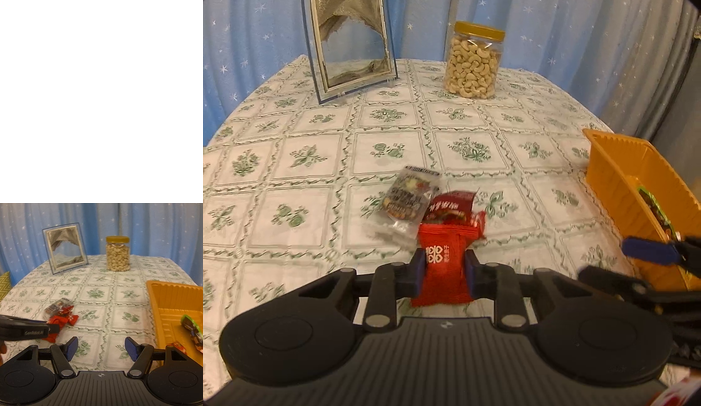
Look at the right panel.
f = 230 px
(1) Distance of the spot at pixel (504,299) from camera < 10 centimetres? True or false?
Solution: true
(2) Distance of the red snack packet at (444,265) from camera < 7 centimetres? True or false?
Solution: false
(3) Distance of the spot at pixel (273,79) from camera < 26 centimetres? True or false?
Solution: false
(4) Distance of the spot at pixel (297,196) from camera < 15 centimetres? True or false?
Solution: false
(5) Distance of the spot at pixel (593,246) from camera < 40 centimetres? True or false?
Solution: true
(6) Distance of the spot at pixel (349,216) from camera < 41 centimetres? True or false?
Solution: true
